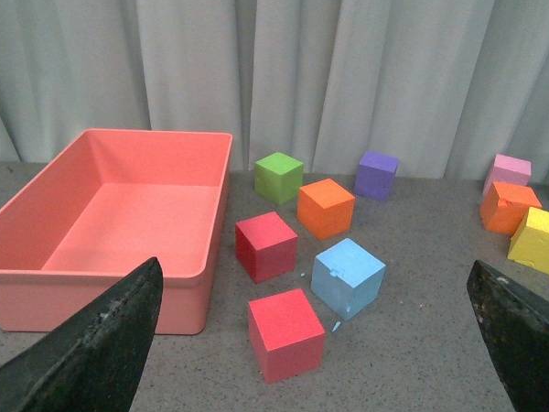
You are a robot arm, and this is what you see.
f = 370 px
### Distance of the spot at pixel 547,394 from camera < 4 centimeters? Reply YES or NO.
NO.

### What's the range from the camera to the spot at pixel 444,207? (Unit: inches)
25.7 inches.

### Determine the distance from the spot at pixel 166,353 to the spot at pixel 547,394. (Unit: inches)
14.7 inches.

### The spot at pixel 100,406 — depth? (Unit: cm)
7.2 centimeters.

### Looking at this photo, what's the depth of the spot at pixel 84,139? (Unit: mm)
595 millimeters.

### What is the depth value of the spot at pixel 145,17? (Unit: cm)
58.2 centimeters.

